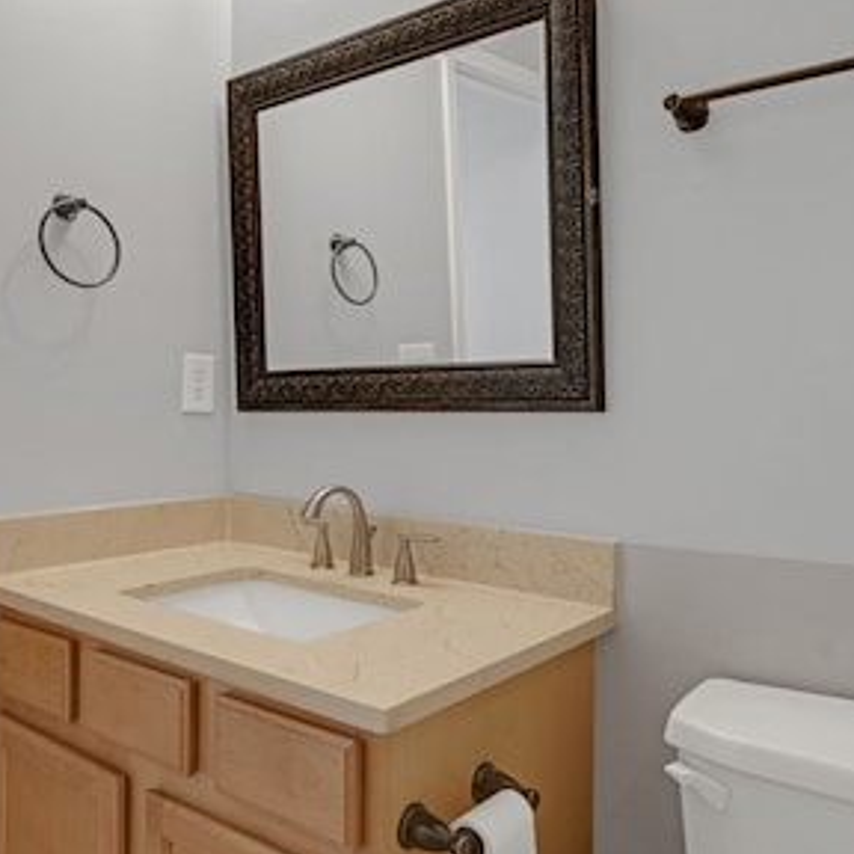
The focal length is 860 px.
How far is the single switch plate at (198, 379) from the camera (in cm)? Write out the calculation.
Endpoints: (198, 352), (198, 414)
Actual span: about 13.2 cm
Span in pixels = 414 - 352 = 62 px
Distance = focal length * actual span / span in pixels = 860 * 13.2 / 62 = 183.1 cm
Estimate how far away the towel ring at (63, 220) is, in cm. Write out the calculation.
Endpoints: (79, 195), (79, 290)
Actual span: about 17.5 cm
Span in pixels = 290 - 195 = 95 px
Distance = focal length * actual span / span in pixels = 860 * 17.5 / 95 = 158.4 cm
